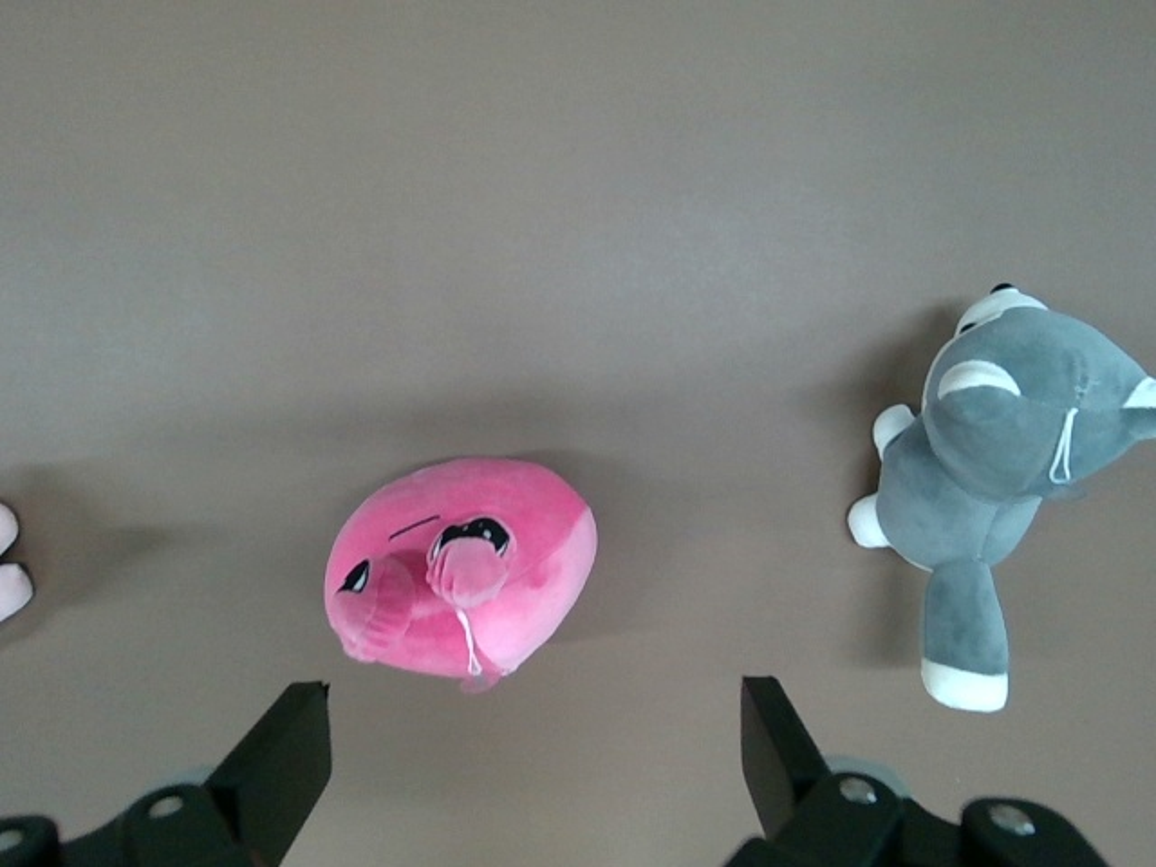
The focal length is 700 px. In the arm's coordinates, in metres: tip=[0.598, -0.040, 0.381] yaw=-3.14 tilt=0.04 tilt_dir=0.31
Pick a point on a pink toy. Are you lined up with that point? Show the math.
Pink toy: pixel (459, 568)
Where the gripper would land: (584, 448)
Error right in the image ≈ -0.061 m
Error up in the image ≈ -0.035 m
Image right, in the arm's axes = (cos(yaw), sin(yaw)) = (cos(-3.14), sin(-3.14)) = (-1.000, -0.002)
Image up, in the arm's axes = (-sin(yaw), cos(yaw)) = (0.002, -1.000)
Move = error right × image right + error up × image up = -0.061 × (-1.000, -0.002) + (-0.035) × (0.002, -1.000) = (0.061, 0.035) m
Target = tip + move = (0.598, -0.040) + (0.061, 0.035) = (0.659, -0.005) m
Distance to move = √(0.061² + 0.035²) = 0.070 m
Lined up (within 0.02 m)? 0.070 ≥ 0.02, so no
